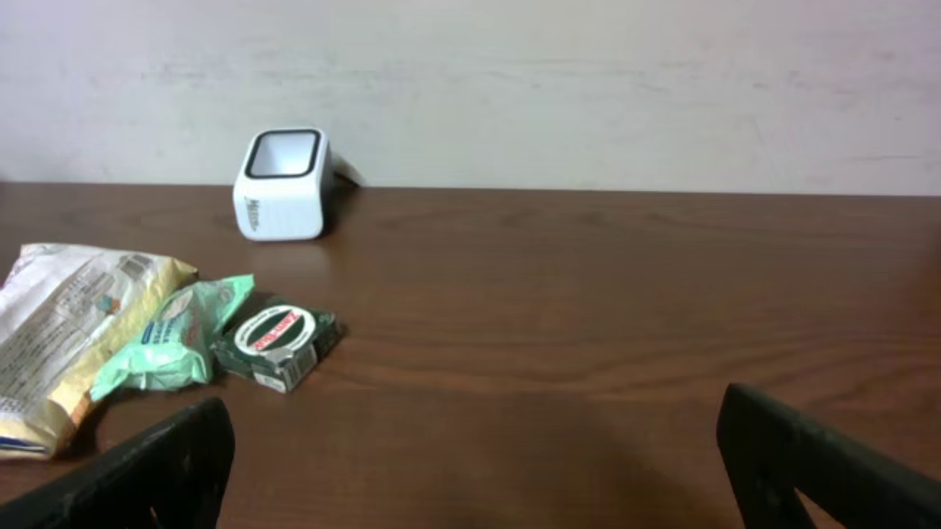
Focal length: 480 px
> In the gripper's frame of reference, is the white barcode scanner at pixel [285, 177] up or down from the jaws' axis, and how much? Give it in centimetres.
Move the gripper 5.0 cm down.
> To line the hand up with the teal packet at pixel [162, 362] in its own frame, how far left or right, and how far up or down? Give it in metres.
Go 0.196 m left and 0.114 m down.
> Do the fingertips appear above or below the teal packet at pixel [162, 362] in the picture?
The fingertips appear below the teal packet at pixel [162, 362] in the picture.
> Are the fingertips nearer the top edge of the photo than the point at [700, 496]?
Yes.
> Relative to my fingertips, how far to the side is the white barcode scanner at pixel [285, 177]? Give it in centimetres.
Around 18.4 cm left.
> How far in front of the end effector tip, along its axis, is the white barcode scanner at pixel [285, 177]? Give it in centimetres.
About 39.9 cm.
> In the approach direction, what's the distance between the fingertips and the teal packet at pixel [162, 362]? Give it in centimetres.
About 17.7 cm, forward only.
